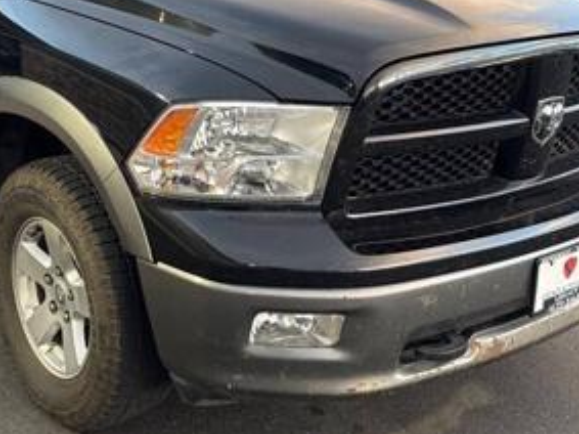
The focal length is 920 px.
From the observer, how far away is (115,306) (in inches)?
93.8

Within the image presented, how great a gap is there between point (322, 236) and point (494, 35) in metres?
0.71

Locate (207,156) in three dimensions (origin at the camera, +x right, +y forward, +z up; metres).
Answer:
(-0.19, 2.16, 0.14)

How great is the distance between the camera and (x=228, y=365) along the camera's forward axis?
223 centimetres

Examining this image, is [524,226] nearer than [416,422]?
Yes

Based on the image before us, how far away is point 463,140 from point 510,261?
1.05 ft

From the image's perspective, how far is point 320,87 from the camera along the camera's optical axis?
2145 mm

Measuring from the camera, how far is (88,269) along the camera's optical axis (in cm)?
241

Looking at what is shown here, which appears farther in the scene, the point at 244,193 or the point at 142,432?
the point at 142,432

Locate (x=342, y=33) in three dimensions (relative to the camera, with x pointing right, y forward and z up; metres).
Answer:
(0.13, 2.24, 0.45)

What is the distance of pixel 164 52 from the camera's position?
89.2 inches

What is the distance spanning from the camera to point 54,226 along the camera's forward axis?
2558 millimetres

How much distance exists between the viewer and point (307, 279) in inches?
83.3

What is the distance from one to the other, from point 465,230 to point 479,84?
38 centimetres

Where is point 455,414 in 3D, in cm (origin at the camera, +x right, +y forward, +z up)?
(52, 304, -62)

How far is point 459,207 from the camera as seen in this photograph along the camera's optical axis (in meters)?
2.40

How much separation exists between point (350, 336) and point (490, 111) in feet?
2.35

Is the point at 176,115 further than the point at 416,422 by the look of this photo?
No

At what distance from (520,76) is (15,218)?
1.50m

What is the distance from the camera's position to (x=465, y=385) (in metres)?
3.22

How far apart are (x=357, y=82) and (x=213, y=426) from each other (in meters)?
1.28
